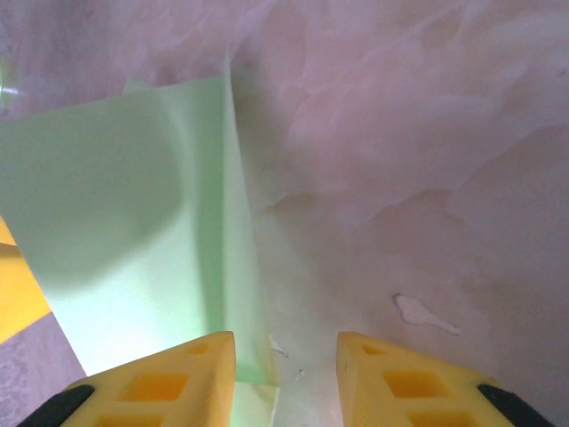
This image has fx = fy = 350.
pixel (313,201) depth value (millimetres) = 105
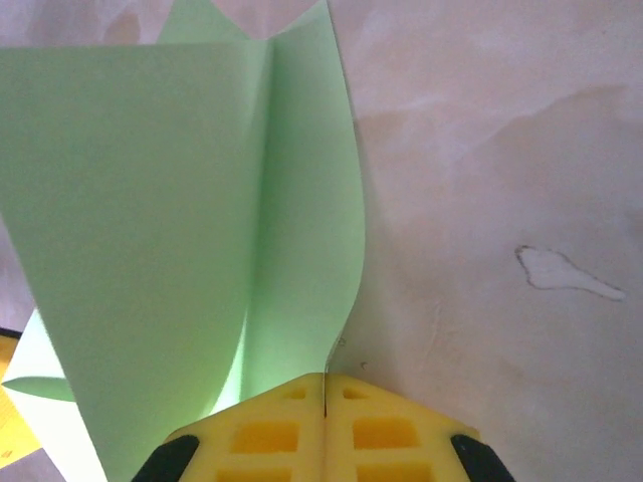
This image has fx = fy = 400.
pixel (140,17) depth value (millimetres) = 136
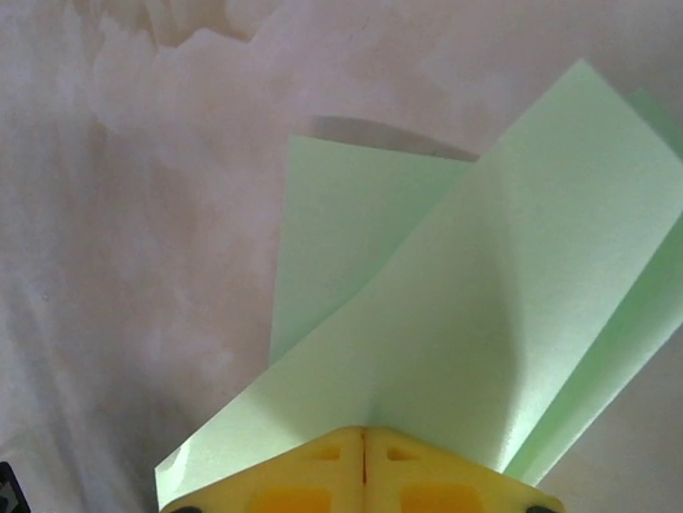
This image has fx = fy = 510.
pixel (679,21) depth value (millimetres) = 63
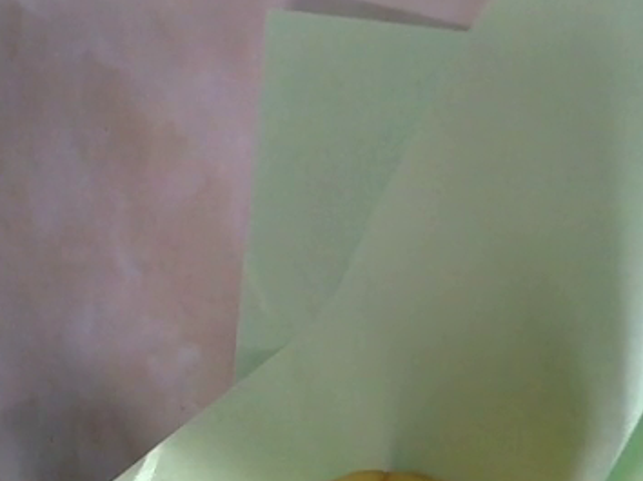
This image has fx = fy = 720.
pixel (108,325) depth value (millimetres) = 138
